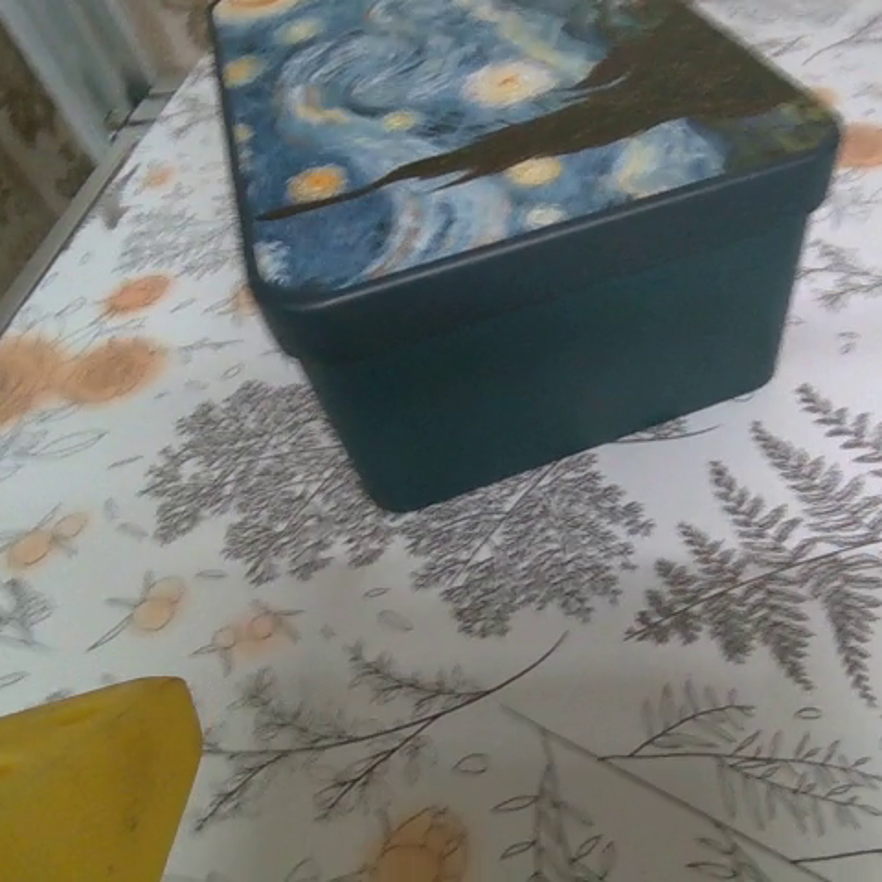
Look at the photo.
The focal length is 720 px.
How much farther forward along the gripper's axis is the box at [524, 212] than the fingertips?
7.9 cm
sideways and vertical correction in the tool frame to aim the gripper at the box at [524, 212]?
left: 0.5 cm; up: 5.1 cm
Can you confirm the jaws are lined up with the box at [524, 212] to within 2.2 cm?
no
